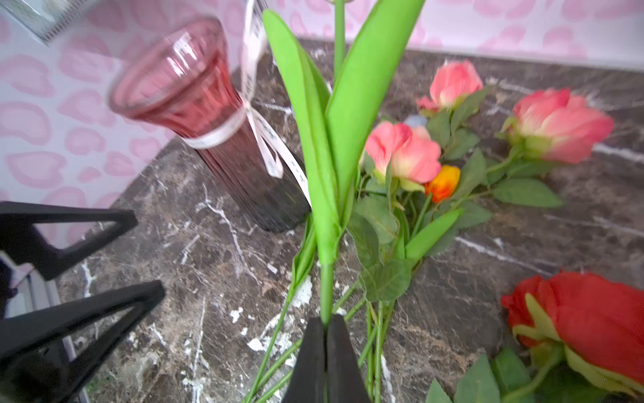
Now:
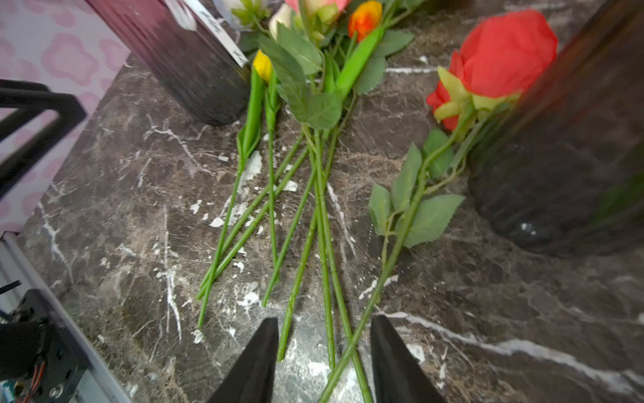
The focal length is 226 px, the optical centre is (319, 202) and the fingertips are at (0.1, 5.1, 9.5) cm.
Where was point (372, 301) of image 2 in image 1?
out of view
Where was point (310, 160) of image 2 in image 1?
[365, 318]
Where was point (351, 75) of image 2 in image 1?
[423, 245]
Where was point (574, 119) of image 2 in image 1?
out of view
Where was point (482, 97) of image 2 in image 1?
[577, 355]
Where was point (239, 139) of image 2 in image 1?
[294, 264]
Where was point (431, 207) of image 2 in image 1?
out of view
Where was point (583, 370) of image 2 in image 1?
out of view
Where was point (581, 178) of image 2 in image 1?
out of view
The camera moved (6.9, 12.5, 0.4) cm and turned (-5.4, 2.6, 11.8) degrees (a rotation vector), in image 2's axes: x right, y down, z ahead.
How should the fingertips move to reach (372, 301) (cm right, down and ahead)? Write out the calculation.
Same point in image 1: out of view, so can't triangulate
Depth ≈ 17.8 cm
Right of the camera ≈ 4.2 cm
Down from the camera ≈ 7.3 cm
From the fingertips = (right, down, depth) - fingertips = (4.2, 7.3, 17.8) - (0.1, 5.1, 9.5) = (4.1, 2.2, 8.3) cm
Between the fingers? no
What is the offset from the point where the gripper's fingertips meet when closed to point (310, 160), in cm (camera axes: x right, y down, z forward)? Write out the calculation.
Same point in image 1: (365, 318)
Lens distortion: small, but non-square pixels can throw off triangulation
Depth ≈ 24.7 cm
Right of the camera ≈ -1.0 cm
Down from the camera ≈ -4.2 cm
From the fingertips = (right, down, depth) - fingertips = (-1.0, -4.2, 24.7) - (0.1, 5.1, 9.5) = (-1.1, -9.3, 15.2) cm
Between the fingers? no
